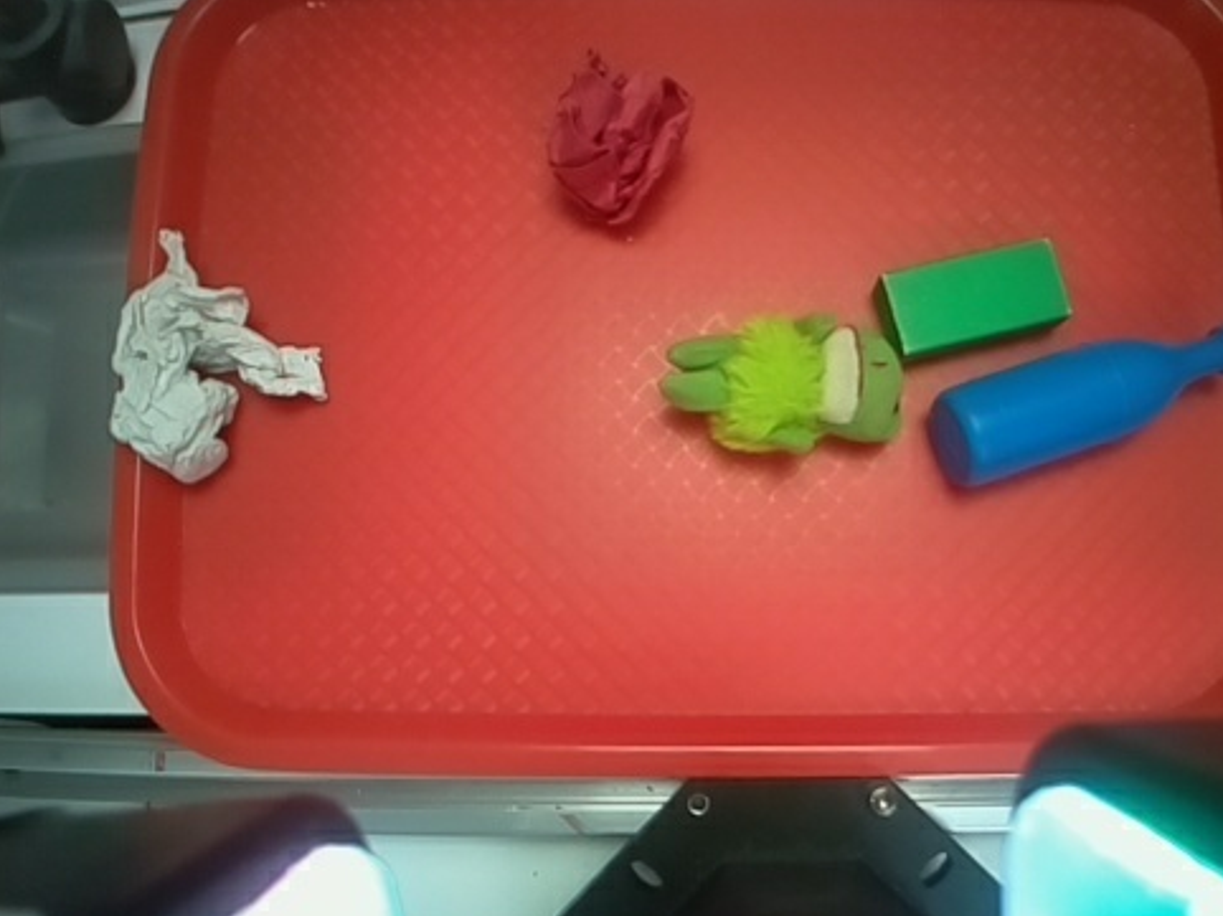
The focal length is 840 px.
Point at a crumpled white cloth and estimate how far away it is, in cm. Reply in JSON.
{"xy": [194, 369], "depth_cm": 26.4}
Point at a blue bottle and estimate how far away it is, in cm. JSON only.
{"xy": [1074, 404], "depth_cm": 26.2}
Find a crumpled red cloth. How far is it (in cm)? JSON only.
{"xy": [622, 145], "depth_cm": 25.0}
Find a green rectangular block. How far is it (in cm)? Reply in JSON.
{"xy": [973, 300], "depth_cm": 27.3}
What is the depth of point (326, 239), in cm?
27.8
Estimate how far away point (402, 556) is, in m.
0.273
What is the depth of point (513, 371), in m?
0.278
